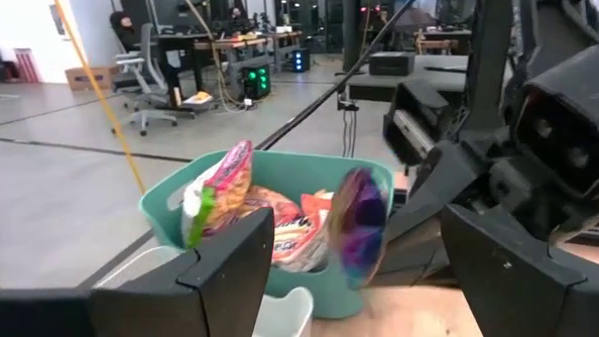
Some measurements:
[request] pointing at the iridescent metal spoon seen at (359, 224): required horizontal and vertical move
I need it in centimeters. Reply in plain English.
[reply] That's 0.4 centimeters to the right and 1.6 centimeters down.
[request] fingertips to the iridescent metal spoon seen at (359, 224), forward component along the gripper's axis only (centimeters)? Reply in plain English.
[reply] 2.1 centimeters from the fingertips.
